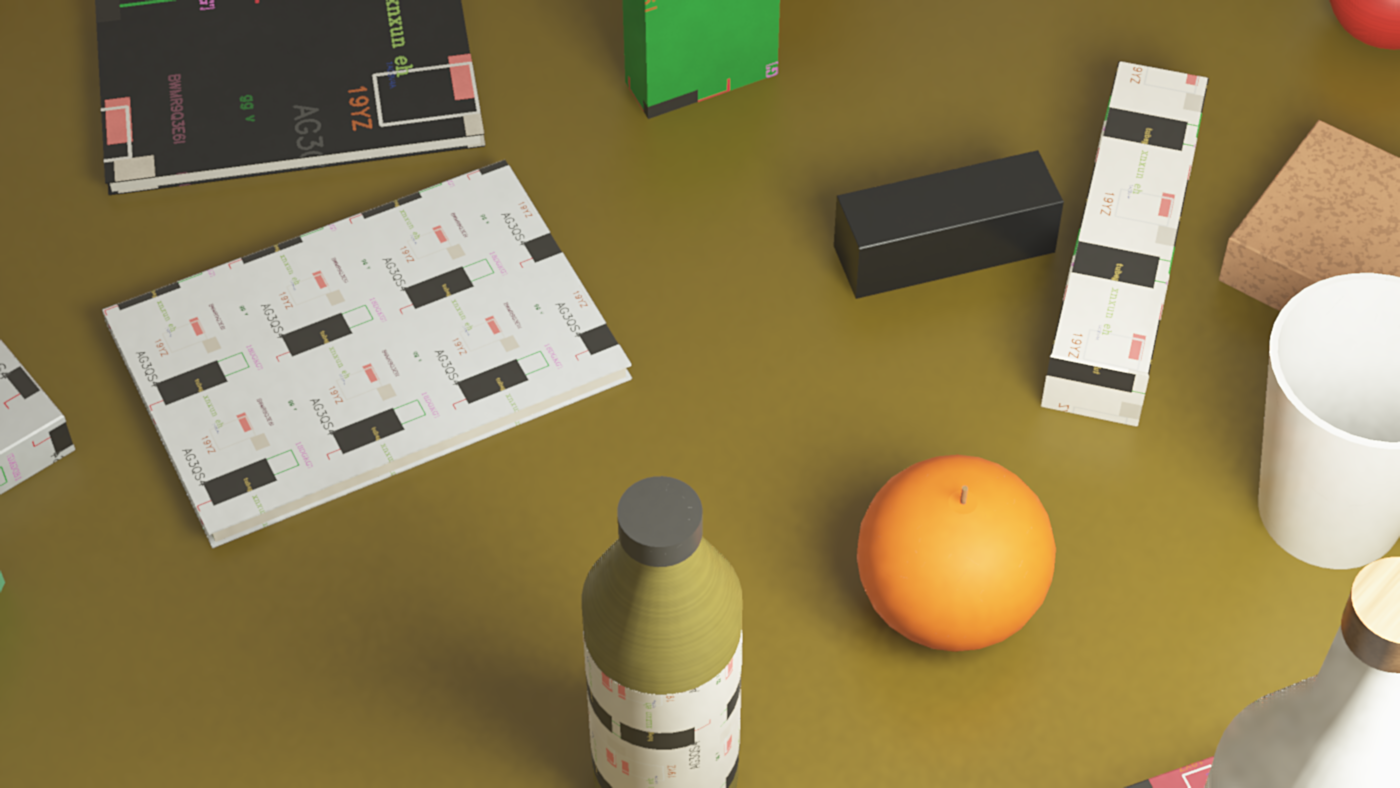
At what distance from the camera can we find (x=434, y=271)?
122.7cm

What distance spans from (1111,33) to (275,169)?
42.1cm

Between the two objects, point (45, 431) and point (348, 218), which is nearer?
point (45, 431)

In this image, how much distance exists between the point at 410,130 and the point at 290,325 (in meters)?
0.129

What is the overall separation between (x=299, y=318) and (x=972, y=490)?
33.1 cm

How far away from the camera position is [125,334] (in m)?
1.206

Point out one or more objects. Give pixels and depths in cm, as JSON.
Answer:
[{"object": "cup", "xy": [1356, 392], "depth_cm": 114.7}, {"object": "block", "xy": [947, 224], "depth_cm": 121.0}]

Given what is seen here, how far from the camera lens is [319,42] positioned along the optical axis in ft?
4.319

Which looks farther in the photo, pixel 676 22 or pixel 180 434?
pixel 676 22

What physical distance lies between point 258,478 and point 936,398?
0.998 feet

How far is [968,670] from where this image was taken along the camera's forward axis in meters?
1.114

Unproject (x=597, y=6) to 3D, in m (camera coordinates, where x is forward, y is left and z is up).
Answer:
(1.344, 0.052, 0.196)

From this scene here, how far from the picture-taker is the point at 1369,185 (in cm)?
123.1

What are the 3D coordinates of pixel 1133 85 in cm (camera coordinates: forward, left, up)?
(125.9, -20.6, 14.6)

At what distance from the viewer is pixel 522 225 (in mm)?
1244

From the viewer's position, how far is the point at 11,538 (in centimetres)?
115.3

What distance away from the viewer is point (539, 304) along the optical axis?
3.989 ft
